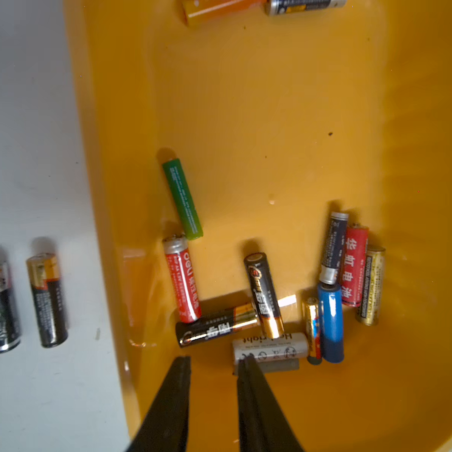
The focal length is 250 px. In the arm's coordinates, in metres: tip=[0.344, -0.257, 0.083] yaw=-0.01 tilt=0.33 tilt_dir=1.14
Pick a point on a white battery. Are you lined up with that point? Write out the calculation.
White battery: at (273, 347)
Spot straight below the gripper: (201, 290)
Gap right in the image ≈ 0.043 m
Gap up in the image ≈ -0.033 m
Image right, in the arm's axes = (cos(yaw), sin(yaw)) = (cos(-0.01), sin(-0.01)) = (1.000, -0.010)
Image up, in the arm's axes = (-sin(yaw), cos(yaw)) = (0.010, 1.000)
Move = gap right * image right + gap up * image up = 0.043 * (1.000, -0.010) + (-0.033) * (0.010, 1.000) = (0.043, -0.033) m
Target = tip + move = (0.344, -0.257) + (0.043, -0.033) = (0.387, -0.290) m
Length of the move = sqrt(0.043^2 + (-0.033)^2) = 0.054 m
Lined up (within 0.02 m)? 0.054 >= 0.02, so no
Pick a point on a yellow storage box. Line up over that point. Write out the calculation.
Yellow storage box: at (446, 275)
Spot straight below the gripper: (201, 290)
Gap right in the image ≈ 0.124 m
Gap up in the image ≈ 0.018 m
Image right, in the arm's axes = (cos(yaw), sin(yaw)) = (cos(-0.01), sin(-0.01)) = (1.000, -0.010)
Image up, in the arm's axes = (-sin(yaw), cos(yaw)) = (0.010, 1.000)
Move = gap right * image right + gap up * image up = 0.124 * (1.000, -0.010) + 0.018 * (0.010, 1.000) = (0.124, 0.017) m
Target = tip + move = (0.344, -0.257) + (0.124, 0.017) = (0.468, -0.240) m
Length of the move = sqrt(0.124^2 + 0.017^2) = 0.125 m
Lined up to begin with (within 0.02 m)? 0.125 >= 0.02, so no
